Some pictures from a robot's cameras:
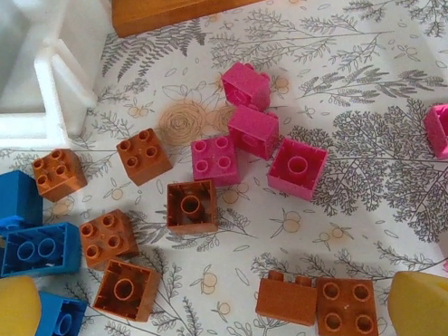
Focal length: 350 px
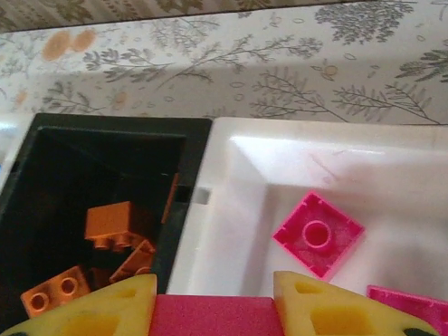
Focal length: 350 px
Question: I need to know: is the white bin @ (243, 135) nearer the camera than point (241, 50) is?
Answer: yes

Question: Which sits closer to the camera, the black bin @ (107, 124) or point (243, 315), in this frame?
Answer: point (243, 315)

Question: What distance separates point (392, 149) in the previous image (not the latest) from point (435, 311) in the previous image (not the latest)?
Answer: about 19.8 cm

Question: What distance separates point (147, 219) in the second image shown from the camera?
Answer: about 21.9 cm

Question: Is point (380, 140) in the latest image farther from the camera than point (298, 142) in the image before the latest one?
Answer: no

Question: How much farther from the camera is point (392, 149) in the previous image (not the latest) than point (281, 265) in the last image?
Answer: 6.2 cm

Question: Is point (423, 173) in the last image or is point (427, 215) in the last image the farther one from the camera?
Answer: point (427, 215) in the last image

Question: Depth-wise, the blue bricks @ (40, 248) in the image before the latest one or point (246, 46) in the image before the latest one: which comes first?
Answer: the blue bricks @ (40, 248) in the image before the latest one

